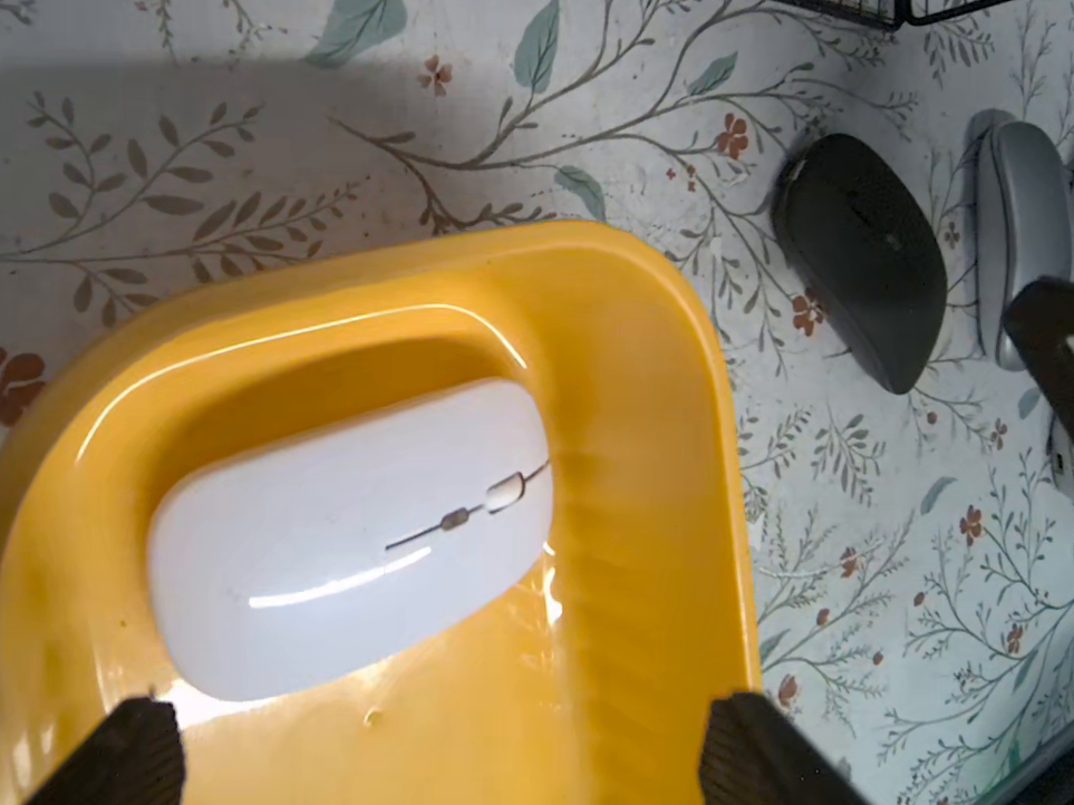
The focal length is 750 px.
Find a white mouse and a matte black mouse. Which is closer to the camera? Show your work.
White mouse: pixel (339, 543), depth: about 17.2 cm
Matte black mouse: pixel (852, 228), depth: about 27.9 cm
Comparison: 17.2 < 27.9
Answer: white mouse
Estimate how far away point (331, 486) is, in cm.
17.1
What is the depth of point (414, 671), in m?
0.211
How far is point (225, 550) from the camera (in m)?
0.164
